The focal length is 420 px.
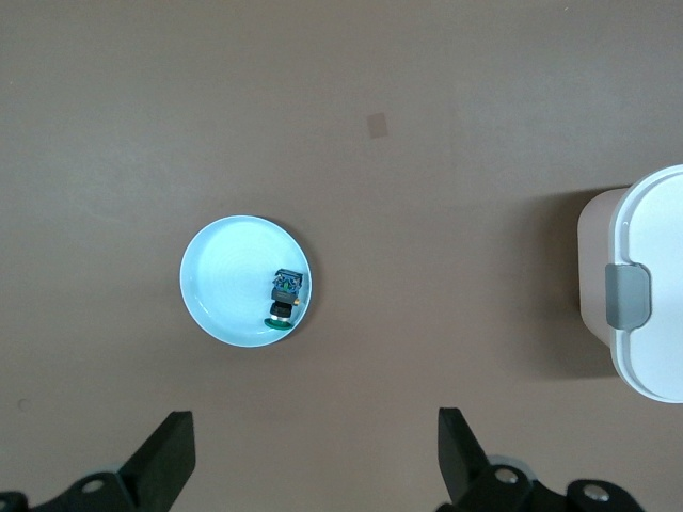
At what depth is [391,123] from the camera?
0.534 metres

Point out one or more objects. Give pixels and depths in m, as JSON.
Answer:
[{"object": "blue plate", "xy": [223, 281], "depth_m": 0.584}, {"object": "white box", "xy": [645, 288], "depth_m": 0.398}]

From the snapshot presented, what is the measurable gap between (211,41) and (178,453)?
1.796 ft

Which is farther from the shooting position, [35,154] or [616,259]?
[35,154]

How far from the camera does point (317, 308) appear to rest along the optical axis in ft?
1.906

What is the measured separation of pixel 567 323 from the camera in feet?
1.820

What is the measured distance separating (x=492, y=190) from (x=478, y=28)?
201 mm

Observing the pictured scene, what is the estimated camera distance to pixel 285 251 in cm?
56.9

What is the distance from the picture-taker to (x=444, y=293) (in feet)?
1.845

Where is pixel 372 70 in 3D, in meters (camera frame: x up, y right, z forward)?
(0.243, 0.036, 0.527)

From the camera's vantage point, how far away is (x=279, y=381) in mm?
603

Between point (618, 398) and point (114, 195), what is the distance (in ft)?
2.482

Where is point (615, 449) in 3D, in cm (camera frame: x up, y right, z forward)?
(-26.5, 37.9, 57.5)

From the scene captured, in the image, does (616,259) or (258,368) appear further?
(258,368)

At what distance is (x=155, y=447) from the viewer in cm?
12.2

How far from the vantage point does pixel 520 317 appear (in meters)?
0.559

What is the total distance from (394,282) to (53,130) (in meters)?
0.520

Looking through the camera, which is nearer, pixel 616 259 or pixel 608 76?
pixel 616 259
